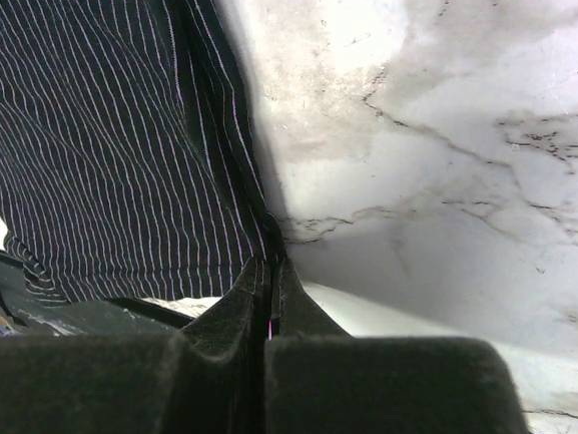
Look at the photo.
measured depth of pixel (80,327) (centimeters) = 33.3
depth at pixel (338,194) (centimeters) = 12.0
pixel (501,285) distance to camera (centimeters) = 11.1
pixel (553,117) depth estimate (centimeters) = 8.1
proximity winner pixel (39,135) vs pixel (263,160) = pixel (263,160)
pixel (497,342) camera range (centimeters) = 12.3
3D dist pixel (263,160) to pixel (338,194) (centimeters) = 2.6
